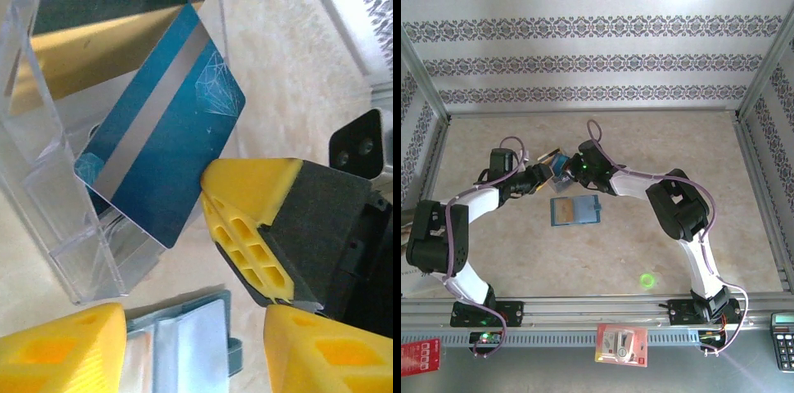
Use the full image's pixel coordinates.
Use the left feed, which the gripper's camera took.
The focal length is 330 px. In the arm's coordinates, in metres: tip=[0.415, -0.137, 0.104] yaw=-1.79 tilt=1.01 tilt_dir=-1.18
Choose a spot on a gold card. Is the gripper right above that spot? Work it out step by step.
Gold card: pixel (91, 42)
Spot straight below the gripper: (40, 281)
Gap right in the image ≈ -0.016 m (measured parallel to the ground, though from here the point appears right of the landing spot)
Gap up in the image ≈ 0.086 m
Image right, in the arm's axes = (cos(yaw), sin(yaw)) = (cos(-1.79), sin(-1.79)) = (-0.217, -0.976)
Image up, in the arm's axes = (-sin(yaw), cos(yaw)) = (0.976, -0.217)
Move = gap right × image right + gap up × image up = -0.016 × (-0.217, -0.976) + 0.086 × (0.976, -0.217) = (0.087, -0.003) m
Goal = tip + move = (0.415, -0.137) + (0.087, -0.003) = (0.502, -0.140) m
Length of the move = √(0.087² + (-0.003)²) = 0.087 m
Lined up (within 0.02 m)? 0.087 ≥ 0.02, so no
